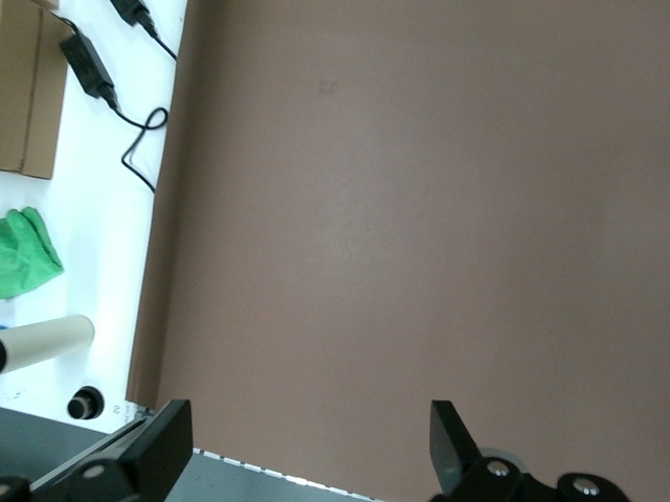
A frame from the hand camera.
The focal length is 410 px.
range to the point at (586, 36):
61.1 cm.
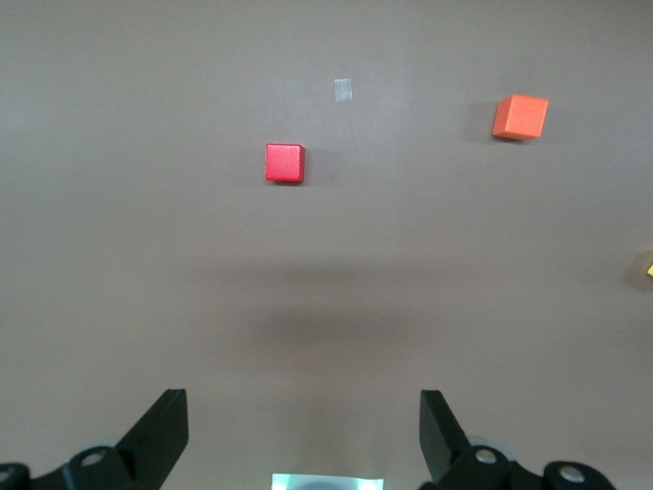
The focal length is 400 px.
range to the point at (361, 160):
58.1 cm.
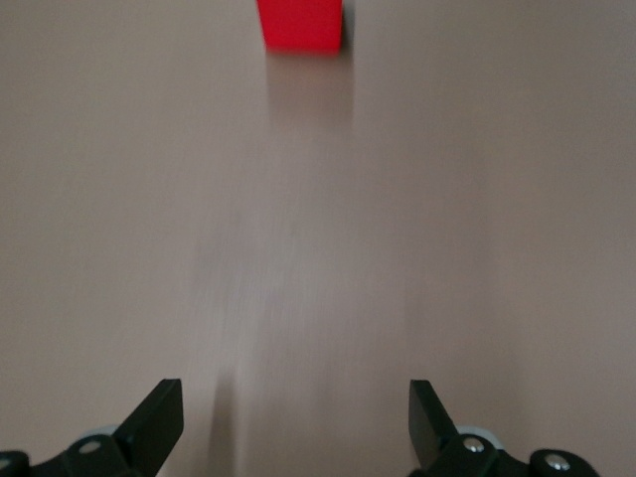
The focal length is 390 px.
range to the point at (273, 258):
20.2 cm.
